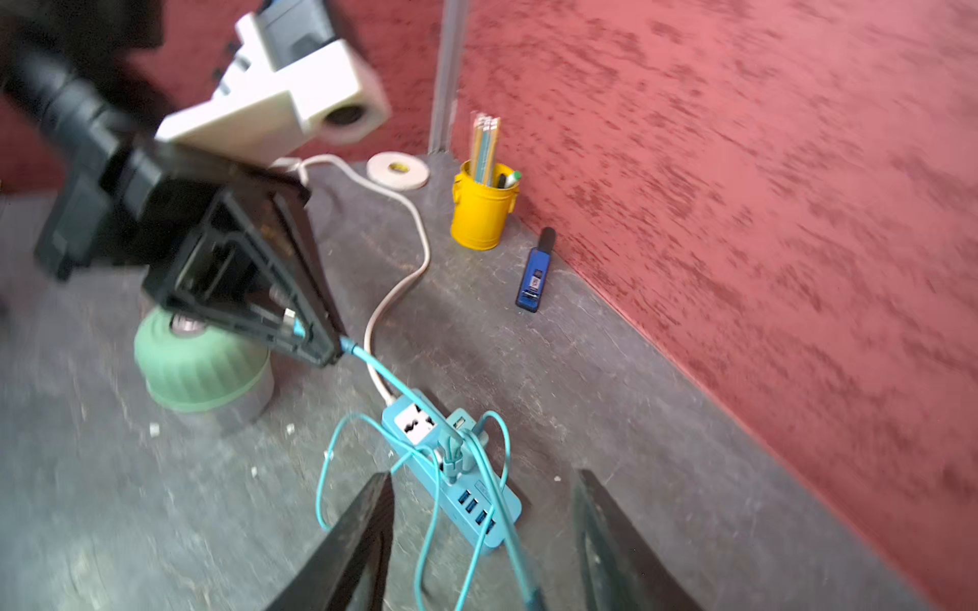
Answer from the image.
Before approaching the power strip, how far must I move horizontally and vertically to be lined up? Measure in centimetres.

Left: 1.7 centimetres; down: 20.7 centimetres.

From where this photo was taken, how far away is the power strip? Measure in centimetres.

31.4 centimetres.

